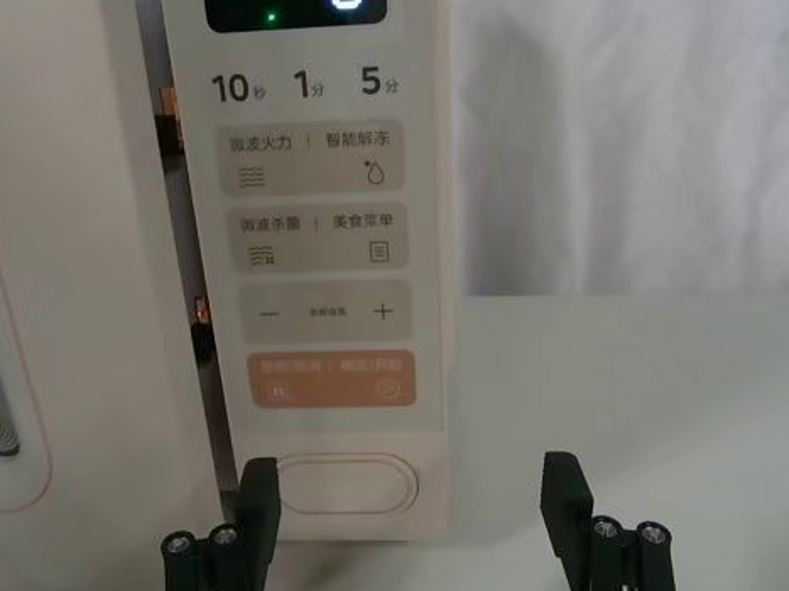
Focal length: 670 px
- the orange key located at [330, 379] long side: 2 in
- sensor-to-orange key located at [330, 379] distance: 9 in
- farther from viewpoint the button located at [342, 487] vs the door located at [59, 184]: The button
